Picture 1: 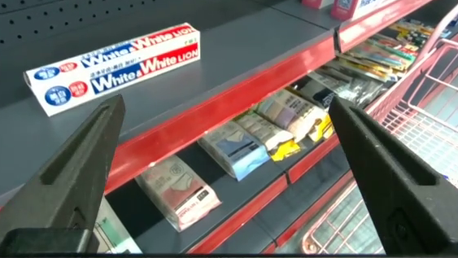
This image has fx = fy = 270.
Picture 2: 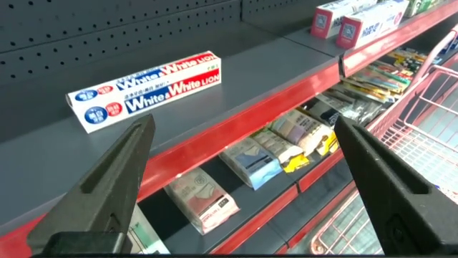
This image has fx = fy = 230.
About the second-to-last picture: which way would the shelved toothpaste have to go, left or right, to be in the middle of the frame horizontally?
right

